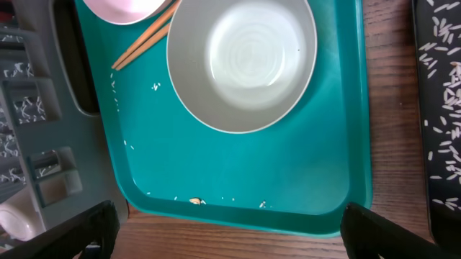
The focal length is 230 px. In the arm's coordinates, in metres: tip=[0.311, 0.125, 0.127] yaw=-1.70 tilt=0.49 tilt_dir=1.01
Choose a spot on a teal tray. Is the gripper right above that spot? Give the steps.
Teal tray: pixel (295, 165)
Spot straight below the gripper: (292, 137)
Gap right in the image ~ 0.004 m
Gap up in the image ~ -0.027 m
Image right, in the arm's axes = (cos(yaw), sin(yaw)) = (cos(-1.70), sin(-1.70)) = (-0.129, -0.992)
Image up, in the arm's axes = (-sin(yaw), cos(yaw)) = (0.992, -0.129)
Move = gap right * image right + gap up * image up = 0.004 * (-0.129, -0.992) + (-0.027) * (0.992, -0.129) = (-0.027, 0.000) m
New position = tip + move = (0.311, 0.125) + (-0.027, 0.000) = (0.284, 0.125) m
Distance to move = sqrt((-0.027)**2 + 0.000**2) = 0.027 m
Lined up (within 0.02 m)? 0.027 >= 0.02, so no
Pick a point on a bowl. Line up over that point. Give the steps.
Bowl: pixel (242, 43)
Spot straight below the gripper: (292, 137)
Gap right in the image ~ -0.051 m
Gap up in the image ~ 0.082 m
Image right, in the arm's axes = (cos(yaw), sin(yaw)) = (cos(-1.70), sin(-1.70)) = (-0.129, -0.992)
Image up, in the arm's axes = (-sin(yaw), cos(yaw)) = (0.992, -0.129)
Move = gap right * image right + gap up * image up = -0.051 * (-0.129, -0.992) + 0.082 * (0.992, -0.129) = (0.088, 0.040) m
New position = tip + move = (0.311, 0.125) + (0.088, 0.040) = (0.399, 0.165) m
Distance to move = sqrt(0.088**2 + 0.040**2) = 0.097 m
Lined up already (within 0.02 m)? 0.097 >= 0.02, so no
